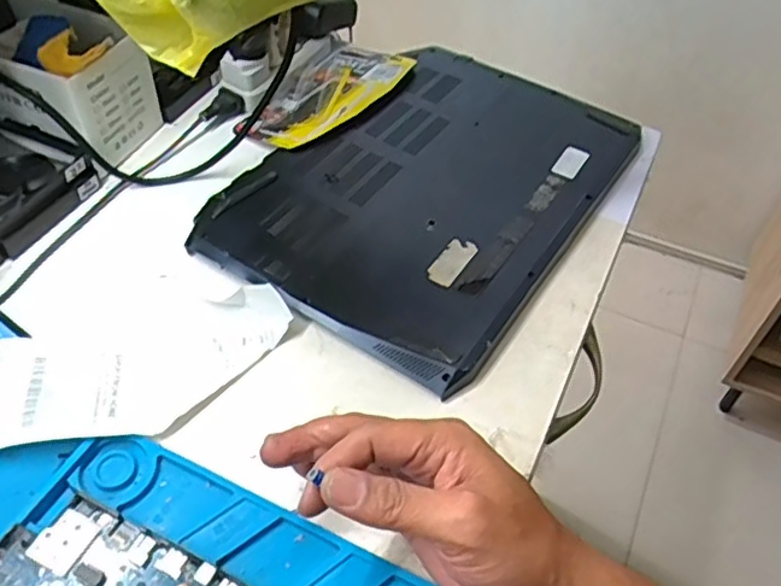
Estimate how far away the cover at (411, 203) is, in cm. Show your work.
Opposite edges: (205, 202), (484, 365)
Real size ≈ 27.7 cm
Size in pixels = √((484 − 205)² + (365 − 202)²) = 323 px
Focal length ≈ 700 px
Depth = focal length × real size ÷ size in pixels = 700 × 27.7 ÷ 323 = 60.0 cm
